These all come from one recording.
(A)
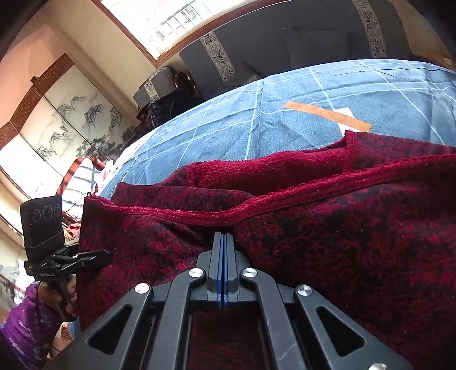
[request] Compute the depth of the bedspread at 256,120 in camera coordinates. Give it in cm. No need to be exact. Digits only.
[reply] 24
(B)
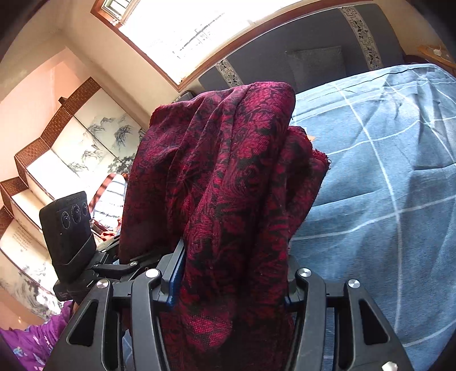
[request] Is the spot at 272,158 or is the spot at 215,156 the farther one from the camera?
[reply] spot at 215,156
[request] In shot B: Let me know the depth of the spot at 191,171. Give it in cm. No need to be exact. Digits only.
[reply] 11
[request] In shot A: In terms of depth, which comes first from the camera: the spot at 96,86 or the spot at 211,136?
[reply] spot at 211,136
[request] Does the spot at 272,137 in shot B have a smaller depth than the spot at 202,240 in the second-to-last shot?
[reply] yes
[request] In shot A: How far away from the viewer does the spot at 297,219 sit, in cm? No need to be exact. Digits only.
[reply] 9
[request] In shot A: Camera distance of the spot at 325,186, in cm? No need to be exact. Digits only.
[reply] 8
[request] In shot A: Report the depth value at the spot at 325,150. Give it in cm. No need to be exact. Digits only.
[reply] 14
